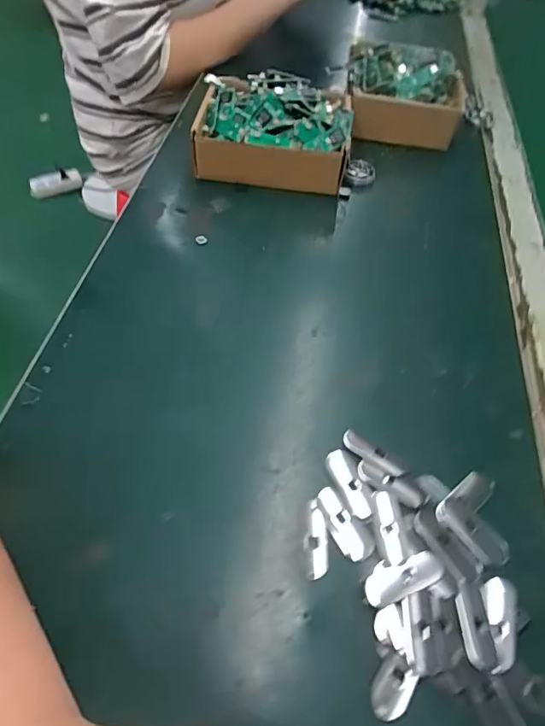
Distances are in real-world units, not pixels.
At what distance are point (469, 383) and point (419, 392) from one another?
0.147 feet

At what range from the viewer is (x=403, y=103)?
0.578m

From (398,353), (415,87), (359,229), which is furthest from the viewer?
(415,87)

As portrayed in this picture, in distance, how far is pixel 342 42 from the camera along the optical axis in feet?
2.747

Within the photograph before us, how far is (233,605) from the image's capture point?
29.5 centimetres

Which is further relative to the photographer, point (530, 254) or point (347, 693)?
point (530, 254)

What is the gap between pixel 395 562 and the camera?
0.300 m

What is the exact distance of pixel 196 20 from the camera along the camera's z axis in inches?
27.45

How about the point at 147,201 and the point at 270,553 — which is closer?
the point at 270,553

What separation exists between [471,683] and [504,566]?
7.4cm

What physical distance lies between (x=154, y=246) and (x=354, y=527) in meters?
0.327

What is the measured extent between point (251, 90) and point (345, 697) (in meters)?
0.563

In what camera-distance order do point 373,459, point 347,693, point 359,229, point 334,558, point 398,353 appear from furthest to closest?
point 359,229 > point 398,353 > point 373,459 > point 334,558 > point 347,693

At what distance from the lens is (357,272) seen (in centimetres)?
45.3

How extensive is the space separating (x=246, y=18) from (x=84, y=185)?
1.004m

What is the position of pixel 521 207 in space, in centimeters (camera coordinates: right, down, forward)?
(27.8, -17.3, 53.1)

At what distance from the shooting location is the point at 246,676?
272mm

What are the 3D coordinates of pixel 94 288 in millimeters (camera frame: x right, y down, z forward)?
(-165, -69, 441)

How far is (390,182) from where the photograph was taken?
0.551 m

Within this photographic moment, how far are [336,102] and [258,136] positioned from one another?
12.4 cm

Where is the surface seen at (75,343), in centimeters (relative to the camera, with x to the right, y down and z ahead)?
(-16.6, -1.6, 40.2)

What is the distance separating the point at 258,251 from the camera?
0.482 metres
